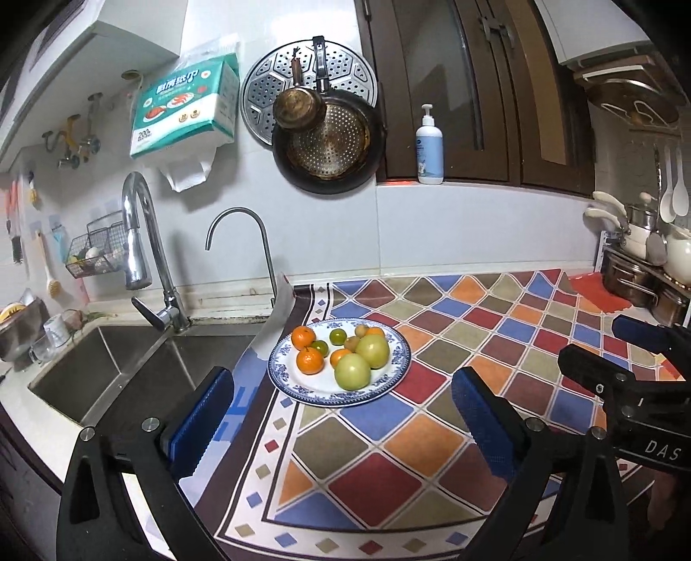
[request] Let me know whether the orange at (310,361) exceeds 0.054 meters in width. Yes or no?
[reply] No.
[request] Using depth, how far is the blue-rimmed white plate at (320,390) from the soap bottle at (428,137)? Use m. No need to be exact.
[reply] Approximately 0.53 meters.
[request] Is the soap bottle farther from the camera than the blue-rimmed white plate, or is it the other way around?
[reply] The soap bottle.
